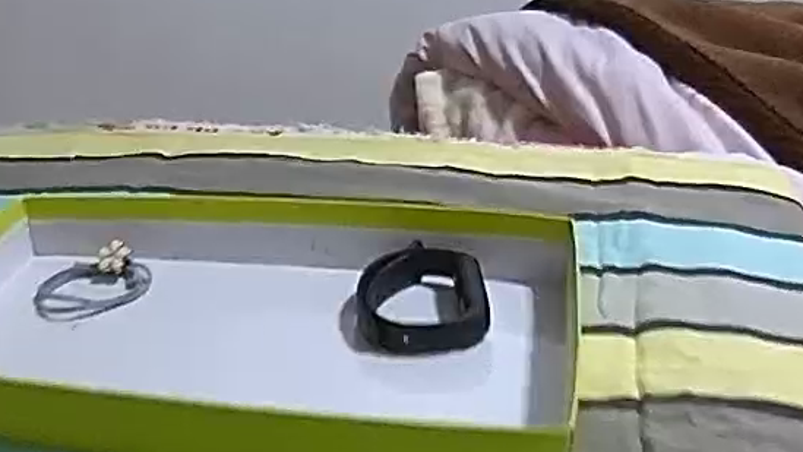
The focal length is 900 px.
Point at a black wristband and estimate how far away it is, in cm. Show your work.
Position in the image: (410, 265)
Edges: (356, 298), (487, 298)
Apparent span = 487 - 356 = 131 px
Physical span ≈ 5.6 cm
Depth = focal length × physical span / apparent span = 900 × 5.6 / 131 = 38.5 cm
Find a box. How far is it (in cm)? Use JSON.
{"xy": [240, 364], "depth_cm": 36.3}
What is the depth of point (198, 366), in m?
0.36
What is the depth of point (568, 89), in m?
0.69
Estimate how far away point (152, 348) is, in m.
0.38
